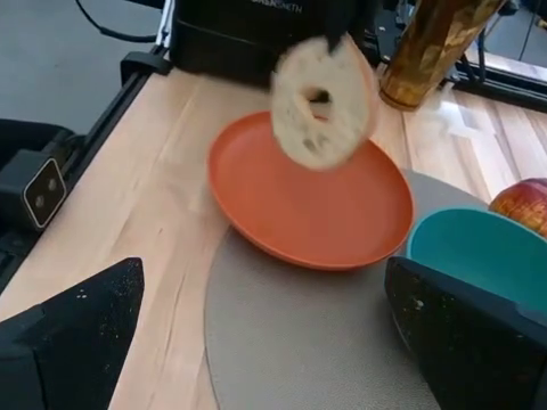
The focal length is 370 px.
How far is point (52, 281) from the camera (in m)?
0.273
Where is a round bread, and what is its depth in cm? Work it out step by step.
Position in the image: (319, 142)
Edges: (320, 38), (327, 168)
Span in the image = √((327 − 320)² + (168 − 38)²) = 130 px
True span ≈ 9.8 cm
Depth = focal length × true span / span in the image = 370 × 9.8 / 130 = 27.9 cm
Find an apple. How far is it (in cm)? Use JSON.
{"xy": [545, 204], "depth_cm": 30.4}
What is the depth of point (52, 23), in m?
2.081
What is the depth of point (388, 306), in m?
0.310
